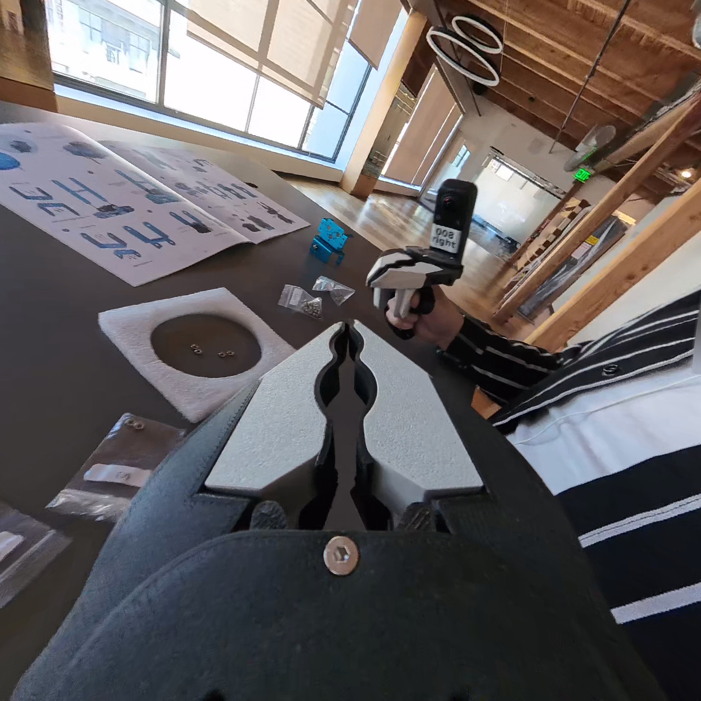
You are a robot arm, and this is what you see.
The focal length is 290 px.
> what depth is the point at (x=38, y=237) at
0.27 meters
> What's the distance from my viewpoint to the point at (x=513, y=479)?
0.07 meters
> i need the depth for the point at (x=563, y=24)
3.78 meters
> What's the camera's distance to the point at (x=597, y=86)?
4.35 meters
